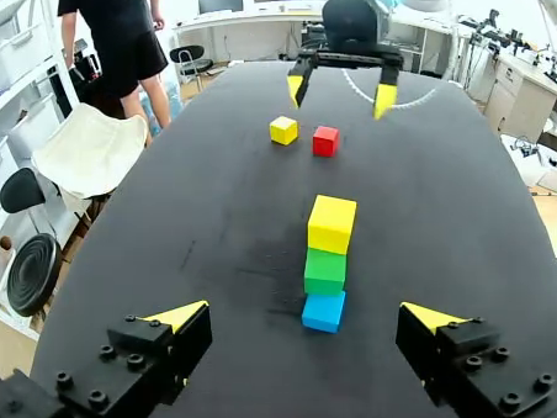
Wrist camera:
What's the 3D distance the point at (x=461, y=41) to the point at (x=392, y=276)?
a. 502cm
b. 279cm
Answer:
b.
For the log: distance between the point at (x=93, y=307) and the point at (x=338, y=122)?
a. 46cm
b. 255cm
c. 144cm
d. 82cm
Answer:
a.
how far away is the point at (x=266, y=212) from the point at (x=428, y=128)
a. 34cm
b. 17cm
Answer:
a.
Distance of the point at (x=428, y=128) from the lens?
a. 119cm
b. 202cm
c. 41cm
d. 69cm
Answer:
c.
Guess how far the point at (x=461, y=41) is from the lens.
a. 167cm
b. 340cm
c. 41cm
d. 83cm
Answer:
a.
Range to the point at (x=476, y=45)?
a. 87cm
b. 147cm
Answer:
b.
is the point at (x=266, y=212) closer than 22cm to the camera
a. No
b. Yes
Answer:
a.
